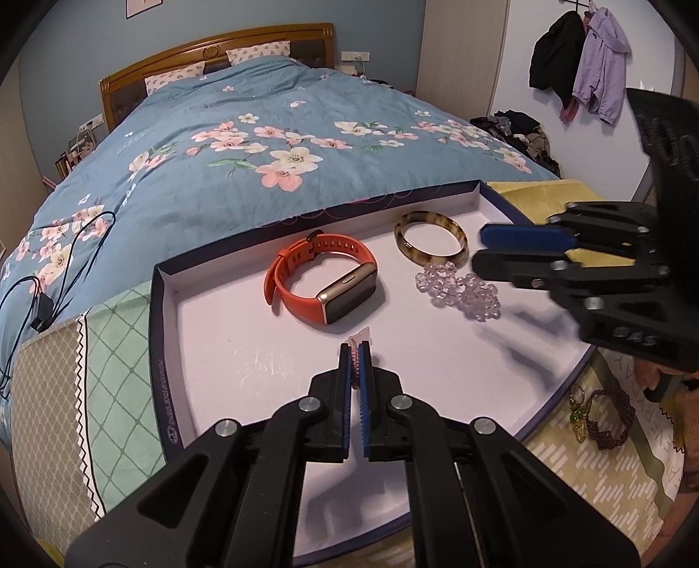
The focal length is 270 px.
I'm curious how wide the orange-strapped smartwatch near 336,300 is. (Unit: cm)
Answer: 6.7
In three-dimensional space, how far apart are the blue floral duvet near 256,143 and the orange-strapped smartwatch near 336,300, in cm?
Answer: 47.5
